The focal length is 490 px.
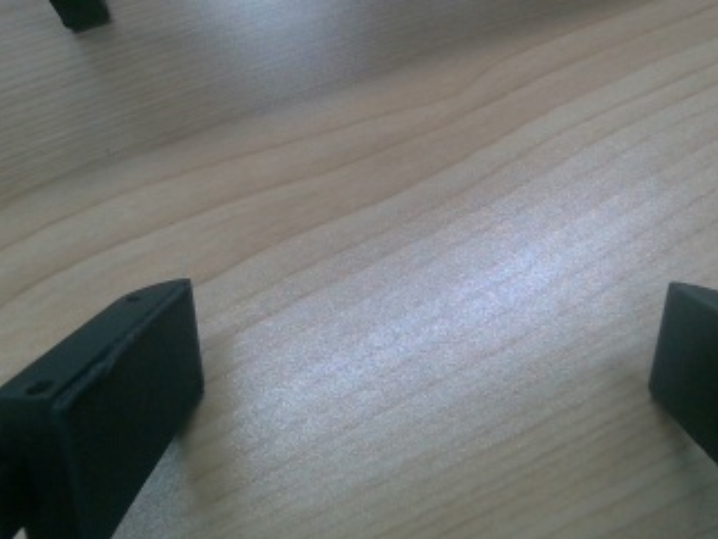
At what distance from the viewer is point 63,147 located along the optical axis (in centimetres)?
13.2

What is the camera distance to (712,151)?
12.3 centimetres

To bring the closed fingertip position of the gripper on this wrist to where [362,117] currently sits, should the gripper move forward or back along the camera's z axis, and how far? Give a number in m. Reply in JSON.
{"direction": "forward", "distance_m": 0.020}

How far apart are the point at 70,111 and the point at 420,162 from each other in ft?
0.320

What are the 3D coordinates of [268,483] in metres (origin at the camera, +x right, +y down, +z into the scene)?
(-0.017, 0.040, 0.093)

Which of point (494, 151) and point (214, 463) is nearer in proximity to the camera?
point (214, 463)

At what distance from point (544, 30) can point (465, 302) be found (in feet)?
0.314

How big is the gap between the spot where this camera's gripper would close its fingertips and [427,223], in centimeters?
1.9

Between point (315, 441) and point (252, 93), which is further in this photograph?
point (252, 93)

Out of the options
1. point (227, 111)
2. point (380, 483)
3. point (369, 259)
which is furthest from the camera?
point (227, 111)

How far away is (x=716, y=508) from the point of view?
8.7cm

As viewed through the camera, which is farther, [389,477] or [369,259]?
[369,259]

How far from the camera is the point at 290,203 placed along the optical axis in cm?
12.1

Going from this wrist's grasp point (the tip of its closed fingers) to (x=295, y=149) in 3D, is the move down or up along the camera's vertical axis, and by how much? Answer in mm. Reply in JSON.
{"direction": "up", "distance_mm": 39}

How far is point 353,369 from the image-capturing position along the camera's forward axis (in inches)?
4.00

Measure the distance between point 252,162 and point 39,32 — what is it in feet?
0.287

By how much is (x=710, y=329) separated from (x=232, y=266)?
0.307 ft

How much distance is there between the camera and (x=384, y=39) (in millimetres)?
147

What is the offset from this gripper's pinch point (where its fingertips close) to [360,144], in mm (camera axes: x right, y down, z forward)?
(-15, -40, 16)

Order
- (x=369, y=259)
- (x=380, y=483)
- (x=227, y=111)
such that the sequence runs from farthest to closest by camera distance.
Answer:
1. (x=227, y=111)
2. (x=369, y=259)
3. (x=380, y=483)

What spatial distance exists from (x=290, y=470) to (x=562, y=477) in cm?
5.2

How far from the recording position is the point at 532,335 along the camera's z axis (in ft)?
0.339

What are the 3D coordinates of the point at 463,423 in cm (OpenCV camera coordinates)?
(2.1, 3.1, 9.6)

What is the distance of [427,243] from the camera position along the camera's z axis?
114 millimetres

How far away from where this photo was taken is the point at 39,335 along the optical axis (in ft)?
0.354

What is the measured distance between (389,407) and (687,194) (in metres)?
0.092

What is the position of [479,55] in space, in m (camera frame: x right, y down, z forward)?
(0.036, -0.064, 0.142)
